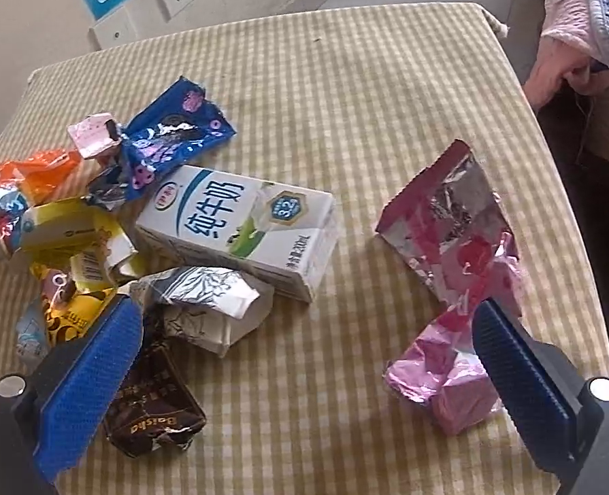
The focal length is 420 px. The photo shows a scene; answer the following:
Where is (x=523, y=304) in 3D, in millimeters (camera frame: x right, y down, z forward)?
(121, 35, 209)

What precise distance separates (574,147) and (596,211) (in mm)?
107

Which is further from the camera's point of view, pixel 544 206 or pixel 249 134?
pixel 249 134

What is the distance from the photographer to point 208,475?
0.193 meters

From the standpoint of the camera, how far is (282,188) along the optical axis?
23.0cm

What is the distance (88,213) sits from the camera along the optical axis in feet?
0.805

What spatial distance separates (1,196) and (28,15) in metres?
0.485

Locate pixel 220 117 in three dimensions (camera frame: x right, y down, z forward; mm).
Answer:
(-64, -96, 299)

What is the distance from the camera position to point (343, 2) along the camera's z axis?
3.927 feet

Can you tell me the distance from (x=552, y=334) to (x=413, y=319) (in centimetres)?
8.0

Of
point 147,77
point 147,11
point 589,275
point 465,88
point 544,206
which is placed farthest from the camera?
point 147,11

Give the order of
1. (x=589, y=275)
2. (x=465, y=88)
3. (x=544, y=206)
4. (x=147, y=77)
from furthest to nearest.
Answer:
(x=147, y=77) → (x=465, y=88) → (x=544, y=206) → (x=589, y=275)

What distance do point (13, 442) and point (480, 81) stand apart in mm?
355

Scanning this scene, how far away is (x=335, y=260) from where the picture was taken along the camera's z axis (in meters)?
0.246

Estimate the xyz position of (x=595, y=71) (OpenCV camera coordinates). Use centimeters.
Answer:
(25.9, -14.5, 27.9)

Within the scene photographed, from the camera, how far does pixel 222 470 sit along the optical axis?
19.3cm

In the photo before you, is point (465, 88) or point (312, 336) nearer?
point (312, 336)

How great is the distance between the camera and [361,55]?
1.099ft

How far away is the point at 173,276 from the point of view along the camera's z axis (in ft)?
0.660

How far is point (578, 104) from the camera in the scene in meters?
0.343

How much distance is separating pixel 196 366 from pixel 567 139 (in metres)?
0.427

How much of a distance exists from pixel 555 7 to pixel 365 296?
0.400 m

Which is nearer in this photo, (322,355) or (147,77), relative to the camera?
(322,355)
